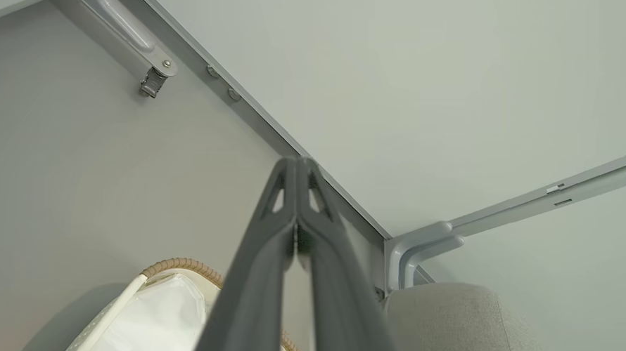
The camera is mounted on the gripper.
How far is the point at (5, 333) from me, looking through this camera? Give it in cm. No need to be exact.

~35 centimeters.

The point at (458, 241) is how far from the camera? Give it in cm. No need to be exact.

~93 centimeters.

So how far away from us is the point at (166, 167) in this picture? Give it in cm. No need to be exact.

~59 centimeters.

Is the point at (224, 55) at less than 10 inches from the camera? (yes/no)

No.

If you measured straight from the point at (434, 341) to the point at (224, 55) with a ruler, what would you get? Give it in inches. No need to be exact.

~26 inches.

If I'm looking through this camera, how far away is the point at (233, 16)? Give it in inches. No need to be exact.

~24 inches.

